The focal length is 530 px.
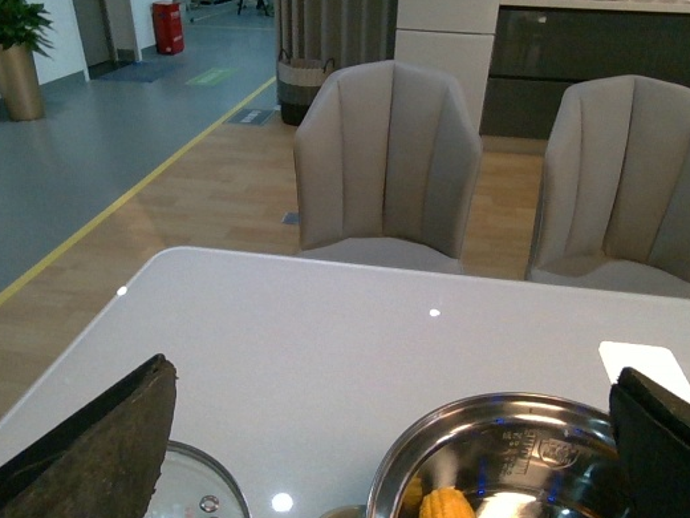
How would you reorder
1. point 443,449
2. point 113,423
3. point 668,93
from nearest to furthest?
point 113,423
point 443,449
point 668,93

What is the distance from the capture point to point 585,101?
127.5 centimetres

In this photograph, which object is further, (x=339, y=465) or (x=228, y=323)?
(x=228, y=323)

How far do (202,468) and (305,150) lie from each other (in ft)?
3.194

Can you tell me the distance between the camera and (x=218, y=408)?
1.892ft

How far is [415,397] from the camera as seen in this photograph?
594 mm

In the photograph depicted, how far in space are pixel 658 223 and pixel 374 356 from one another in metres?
1.045

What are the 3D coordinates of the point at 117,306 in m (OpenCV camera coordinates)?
(-0.322, 0.067, 0.745)

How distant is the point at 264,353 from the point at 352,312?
0.141 m

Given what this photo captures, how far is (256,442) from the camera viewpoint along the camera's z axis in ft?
1.751

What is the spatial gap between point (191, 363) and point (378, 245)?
2.978 feet

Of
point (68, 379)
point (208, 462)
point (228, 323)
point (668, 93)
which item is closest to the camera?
point (208, 462)

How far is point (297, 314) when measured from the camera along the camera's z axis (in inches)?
28.84

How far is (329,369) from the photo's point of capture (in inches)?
24.93

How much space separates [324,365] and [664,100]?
3.614ft

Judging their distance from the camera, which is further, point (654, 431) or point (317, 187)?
point (317, 187)

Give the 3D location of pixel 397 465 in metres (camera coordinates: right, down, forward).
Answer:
(0.034, 0.136, 0.346)

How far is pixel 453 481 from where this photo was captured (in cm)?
38.4

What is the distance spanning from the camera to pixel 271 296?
30.23 inches

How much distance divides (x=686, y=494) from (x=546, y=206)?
131.9 centimetres

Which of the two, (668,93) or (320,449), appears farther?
(668,93)

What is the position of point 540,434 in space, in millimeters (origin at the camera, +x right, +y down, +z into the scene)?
(144, 130, 387)

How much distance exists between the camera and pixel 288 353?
2.165ft
